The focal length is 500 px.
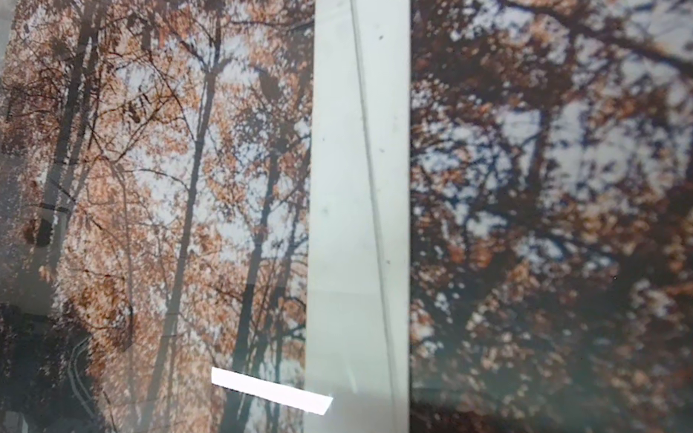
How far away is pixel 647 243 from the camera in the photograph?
0.285ft

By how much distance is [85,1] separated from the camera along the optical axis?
0.607ft

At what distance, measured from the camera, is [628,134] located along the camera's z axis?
0.294ft

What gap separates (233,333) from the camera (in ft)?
0.420

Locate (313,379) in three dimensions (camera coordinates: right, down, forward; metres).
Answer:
(-0.009, 0.034, 0.114)

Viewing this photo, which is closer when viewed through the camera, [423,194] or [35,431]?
[423,194]

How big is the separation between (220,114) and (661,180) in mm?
102

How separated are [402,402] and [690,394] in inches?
1.77

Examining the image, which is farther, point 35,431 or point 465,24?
point 35,431

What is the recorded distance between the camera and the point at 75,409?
161 millimetres

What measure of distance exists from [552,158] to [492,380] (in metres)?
0.039

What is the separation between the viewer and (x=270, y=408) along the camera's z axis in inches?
4.72

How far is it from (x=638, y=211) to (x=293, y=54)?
0.081 metres

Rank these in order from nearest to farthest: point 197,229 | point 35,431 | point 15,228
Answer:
point 197,229, point 35,431, point 15,228

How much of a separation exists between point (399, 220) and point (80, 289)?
0.410ft

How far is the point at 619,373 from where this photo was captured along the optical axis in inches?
3.43

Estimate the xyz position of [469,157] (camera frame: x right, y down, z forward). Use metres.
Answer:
(0.023, -0.011, 0.102)

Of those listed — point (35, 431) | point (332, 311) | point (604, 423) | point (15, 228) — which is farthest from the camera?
point (15, 228)

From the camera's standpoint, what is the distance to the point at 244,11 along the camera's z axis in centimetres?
13.9

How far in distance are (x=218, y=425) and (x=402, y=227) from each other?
6.9cm

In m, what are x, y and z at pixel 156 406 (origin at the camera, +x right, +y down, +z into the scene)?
(-0.057, 0.052, 0.140)

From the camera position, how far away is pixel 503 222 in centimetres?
9.8

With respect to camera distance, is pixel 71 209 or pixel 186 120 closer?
pixel 186 120
